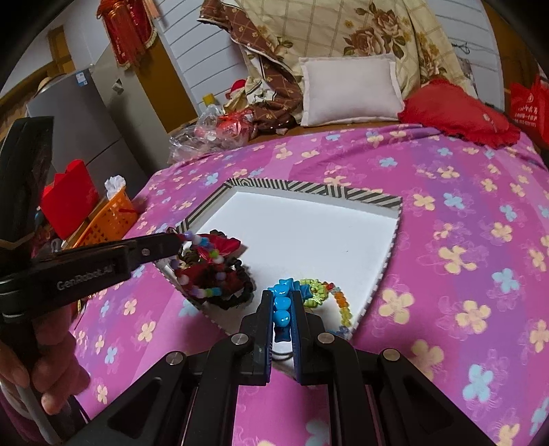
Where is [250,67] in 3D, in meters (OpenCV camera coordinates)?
(-0.120, -0.817, 0.722)

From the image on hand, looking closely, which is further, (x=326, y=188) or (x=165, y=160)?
(x=165, y=160)

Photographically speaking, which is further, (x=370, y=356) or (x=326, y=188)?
(x=326, y=188)

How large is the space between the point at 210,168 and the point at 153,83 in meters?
1.038

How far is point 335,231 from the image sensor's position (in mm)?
267

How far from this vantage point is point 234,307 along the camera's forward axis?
239 mm

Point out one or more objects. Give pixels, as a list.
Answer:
- blue bead bracelet [282,304]

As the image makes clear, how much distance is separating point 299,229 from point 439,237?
190mm

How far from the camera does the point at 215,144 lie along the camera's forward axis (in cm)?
81.3

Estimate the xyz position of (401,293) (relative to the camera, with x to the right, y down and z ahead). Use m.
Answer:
(0.126, 0.050, 0.183)

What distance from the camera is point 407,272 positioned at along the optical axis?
0.639 ft

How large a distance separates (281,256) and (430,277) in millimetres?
182

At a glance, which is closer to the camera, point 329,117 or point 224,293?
point 224,293

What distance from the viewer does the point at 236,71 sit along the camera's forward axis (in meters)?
0.816

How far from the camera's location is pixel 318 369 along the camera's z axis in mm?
66

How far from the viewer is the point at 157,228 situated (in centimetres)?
47.1

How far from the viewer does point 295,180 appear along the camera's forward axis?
1.243 ft

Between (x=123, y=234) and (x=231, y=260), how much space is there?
51.4 centimetres
